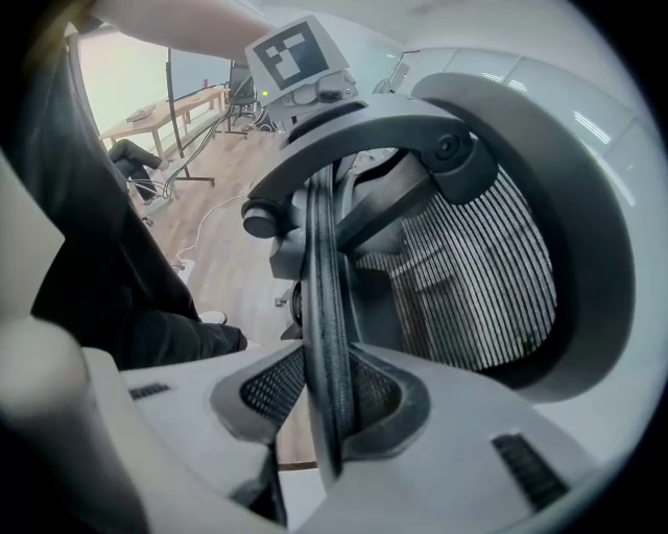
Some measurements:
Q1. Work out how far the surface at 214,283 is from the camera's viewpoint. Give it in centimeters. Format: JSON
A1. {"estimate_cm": 95.7}

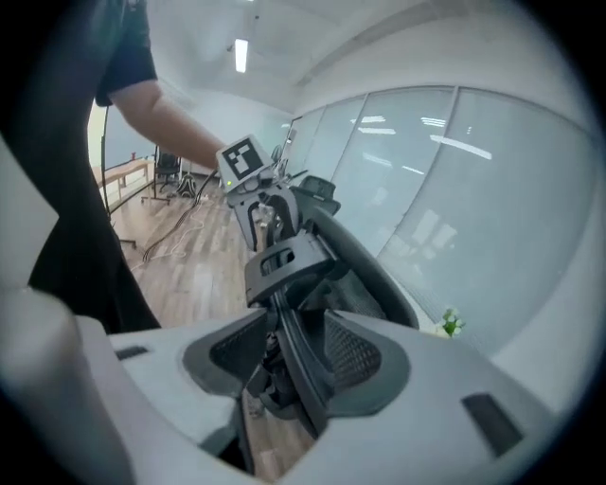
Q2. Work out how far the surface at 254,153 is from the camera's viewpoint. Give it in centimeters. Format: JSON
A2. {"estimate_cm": 22.1}

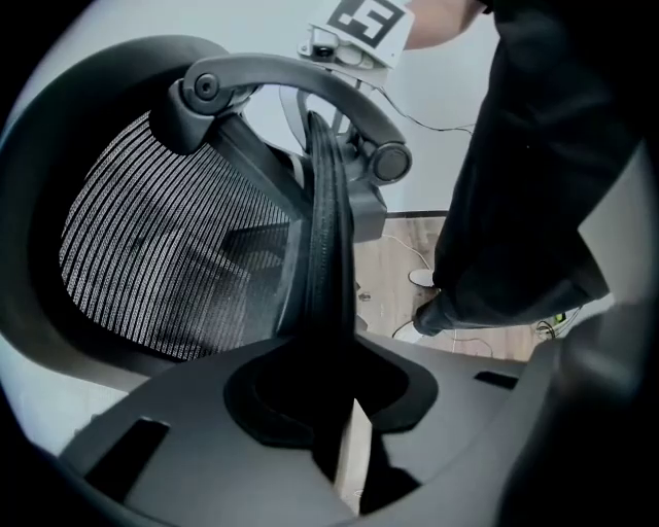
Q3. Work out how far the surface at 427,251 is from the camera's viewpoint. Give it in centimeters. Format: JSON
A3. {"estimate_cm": 109.3}

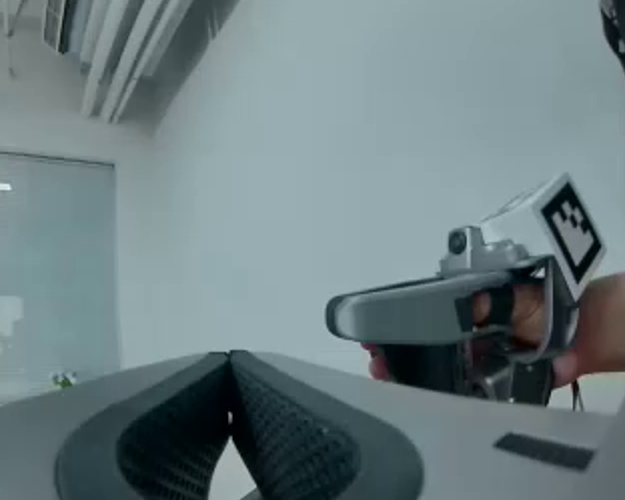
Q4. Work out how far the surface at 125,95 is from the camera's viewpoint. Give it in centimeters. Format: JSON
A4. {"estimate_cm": 171.2}

